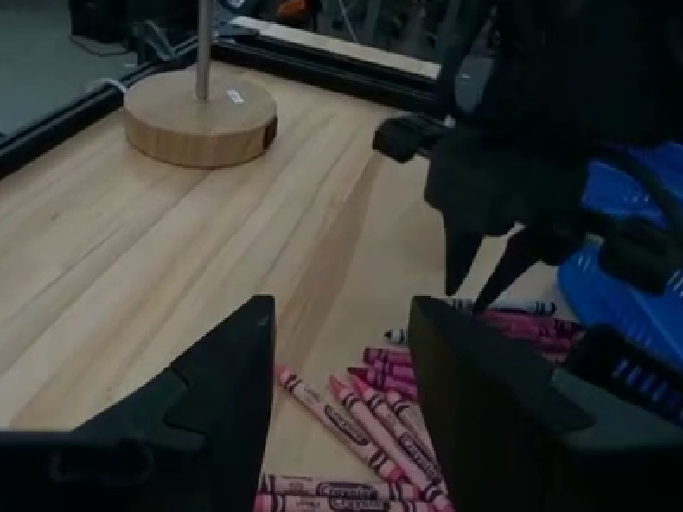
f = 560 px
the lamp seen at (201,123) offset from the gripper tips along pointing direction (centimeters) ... 38.9
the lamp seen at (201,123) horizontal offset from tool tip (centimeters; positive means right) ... -9.3
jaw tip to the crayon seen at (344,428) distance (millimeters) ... 203
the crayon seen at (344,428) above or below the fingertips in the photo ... below
